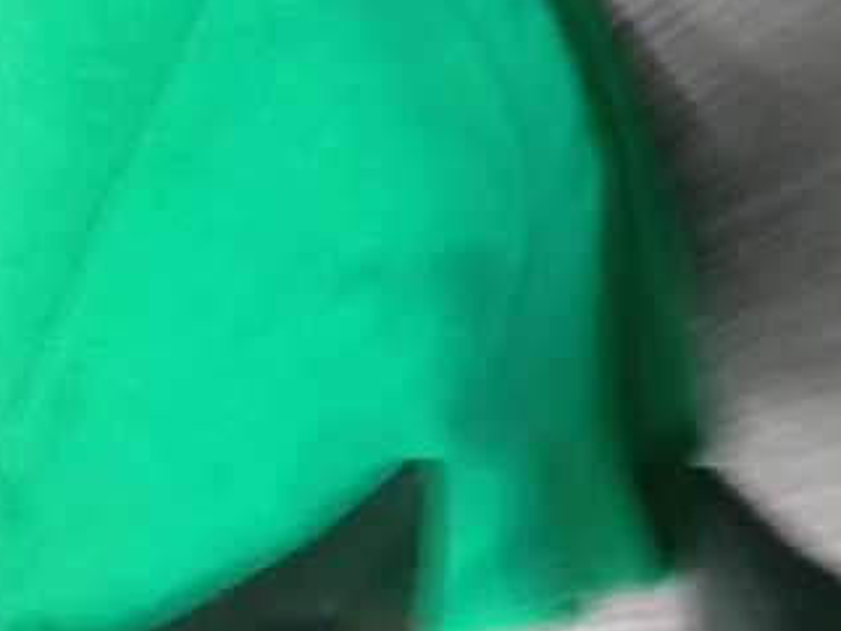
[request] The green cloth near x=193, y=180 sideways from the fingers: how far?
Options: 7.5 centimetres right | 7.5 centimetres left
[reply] 7.5 centimetres left
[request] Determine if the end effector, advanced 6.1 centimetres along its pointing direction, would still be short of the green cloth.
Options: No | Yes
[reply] Yes
